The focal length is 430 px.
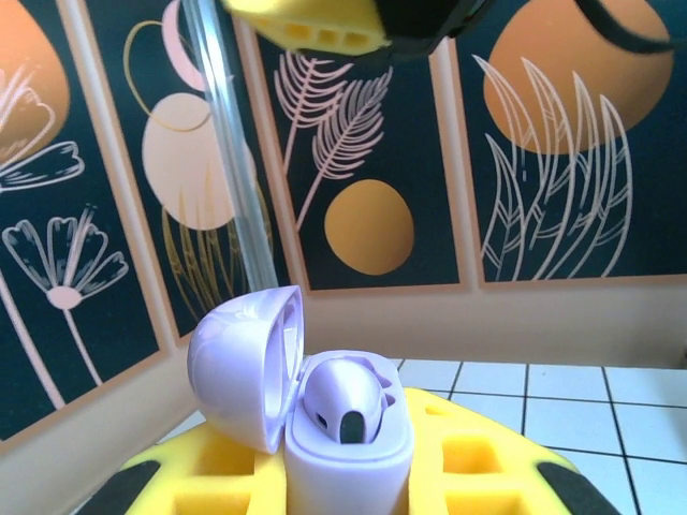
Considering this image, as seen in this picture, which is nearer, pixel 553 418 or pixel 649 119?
pixel 553 418

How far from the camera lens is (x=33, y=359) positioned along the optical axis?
52.2 cm

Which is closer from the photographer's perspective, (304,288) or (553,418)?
(553,418)

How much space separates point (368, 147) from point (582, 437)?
534mm

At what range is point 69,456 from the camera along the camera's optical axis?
21.65 inches

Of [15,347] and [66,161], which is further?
[66,161]

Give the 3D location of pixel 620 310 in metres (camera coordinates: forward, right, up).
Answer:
(0.645, 0.429, -0.078)

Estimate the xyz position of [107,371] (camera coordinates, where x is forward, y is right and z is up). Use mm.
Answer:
(605, -335, -161)

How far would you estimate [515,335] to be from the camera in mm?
720

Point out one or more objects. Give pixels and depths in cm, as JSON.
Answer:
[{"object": "open lilac plastic charging case", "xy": [349, 455], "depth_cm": 5.9}]

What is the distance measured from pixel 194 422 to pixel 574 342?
62.5 cm

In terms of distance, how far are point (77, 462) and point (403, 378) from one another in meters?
0.472

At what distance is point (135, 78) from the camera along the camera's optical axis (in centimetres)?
68.1

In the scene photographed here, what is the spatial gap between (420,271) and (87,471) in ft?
1.930

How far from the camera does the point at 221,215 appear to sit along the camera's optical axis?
2.745 feet

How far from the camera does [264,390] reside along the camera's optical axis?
65 mm

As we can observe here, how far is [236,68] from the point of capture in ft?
2.670

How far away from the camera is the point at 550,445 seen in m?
0.476
